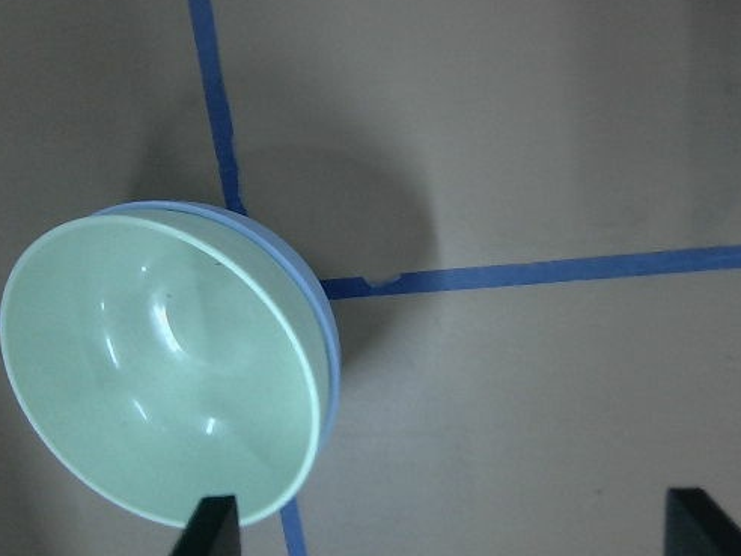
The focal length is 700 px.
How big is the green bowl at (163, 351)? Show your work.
Actual size ≈ 12.5 cm
Edge pixels: (6, 368), (329, 368)
Apparent size = 329 − 6 = 323 px
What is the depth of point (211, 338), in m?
0.31
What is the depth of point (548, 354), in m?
0.31
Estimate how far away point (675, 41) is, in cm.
26.4
